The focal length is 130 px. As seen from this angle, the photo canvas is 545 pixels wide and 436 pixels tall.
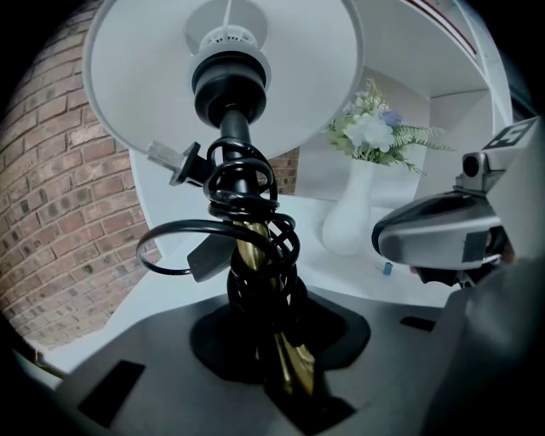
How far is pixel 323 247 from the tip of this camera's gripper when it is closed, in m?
0.21

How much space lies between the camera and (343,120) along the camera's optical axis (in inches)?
6.22

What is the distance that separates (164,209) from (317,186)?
0.80 meters

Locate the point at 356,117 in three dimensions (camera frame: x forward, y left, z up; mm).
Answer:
(143, -123, 154)

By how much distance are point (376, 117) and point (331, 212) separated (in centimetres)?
19.5

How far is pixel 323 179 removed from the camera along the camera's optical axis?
2.525 feet

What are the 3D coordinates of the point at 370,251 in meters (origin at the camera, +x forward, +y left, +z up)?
(0.269, -0.239, -0.080)

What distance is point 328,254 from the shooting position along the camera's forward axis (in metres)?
0.27

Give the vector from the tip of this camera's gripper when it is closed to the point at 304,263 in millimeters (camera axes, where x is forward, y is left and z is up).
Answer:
(134, -52, -35)

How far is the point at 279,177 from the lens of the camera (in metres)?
0.75

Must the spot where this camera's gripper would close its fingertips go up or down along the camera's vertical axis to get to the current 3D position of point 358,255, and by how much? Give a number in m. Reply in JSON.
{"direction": "down", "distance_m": 0.032}

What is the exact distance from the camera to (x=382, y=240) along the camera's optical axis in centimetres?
6.4

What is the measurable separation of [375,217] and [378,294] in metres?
0.26

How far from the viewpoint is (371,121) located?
131mm

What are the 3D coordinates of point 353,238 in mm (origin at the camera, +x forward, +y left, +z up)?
(244, -168, -42)

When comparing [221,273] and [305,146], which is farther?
[305,146]

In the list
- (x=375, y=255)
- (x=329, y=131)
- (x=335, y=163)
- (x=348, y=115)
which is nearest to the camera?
(x=348, y=115)

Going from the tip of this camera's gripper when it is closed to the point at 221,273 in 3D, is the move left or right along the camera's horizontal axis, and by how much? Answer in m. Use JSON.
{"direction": "left", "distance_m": 0.102}

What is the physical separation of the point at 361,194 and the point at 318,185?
0.62 meters

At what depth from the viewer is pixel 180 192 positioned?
0.808ft

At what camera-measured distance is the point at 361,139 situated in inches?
6.09

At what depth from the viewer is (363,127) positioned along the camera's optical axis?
0.452 ft

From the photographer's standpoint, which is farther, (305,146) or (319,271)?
(305,146)

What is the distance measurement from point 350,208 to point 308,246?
0.12 meters

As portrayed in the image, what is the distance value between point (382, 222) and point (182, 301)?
0.866 ft

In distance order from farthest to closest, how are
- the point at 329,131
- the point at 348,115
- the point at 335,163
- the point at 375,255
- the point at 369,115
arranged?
the point at 335,163 → the point at 375,255 → the point at 329,131 → the point at 348,115 → the point at 369,115

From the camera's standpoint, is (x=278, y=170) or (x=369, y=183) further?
(x=278, y=170)
